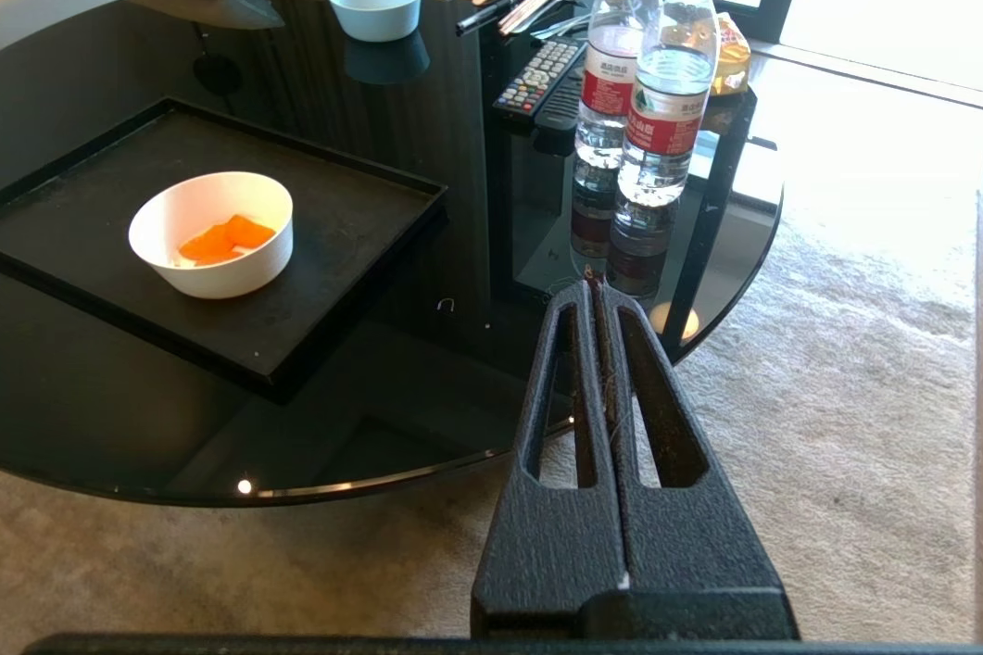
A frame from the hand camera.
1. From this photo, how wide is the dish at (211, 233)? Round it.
Around 12 cm across.
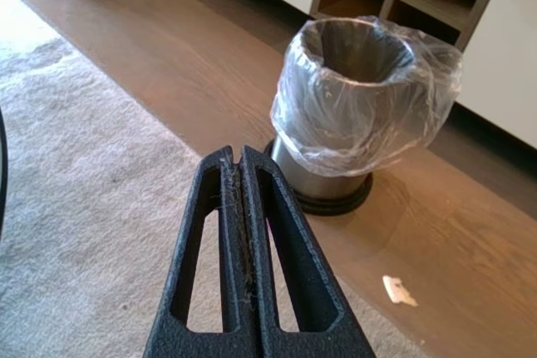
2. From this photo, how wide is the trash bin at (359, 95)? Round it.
Around 26 cm across.
